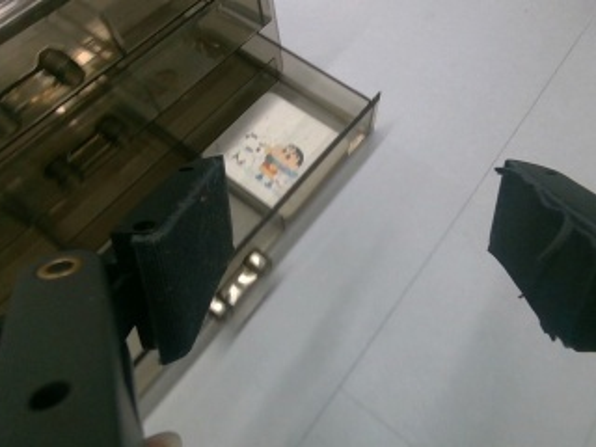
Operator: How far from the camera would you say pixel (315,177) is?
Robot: 19.5 cm.
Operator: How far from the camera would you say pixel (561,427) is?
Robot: 15.3 cm.
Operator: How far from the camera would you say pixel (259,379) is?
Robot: 17.3 cm.
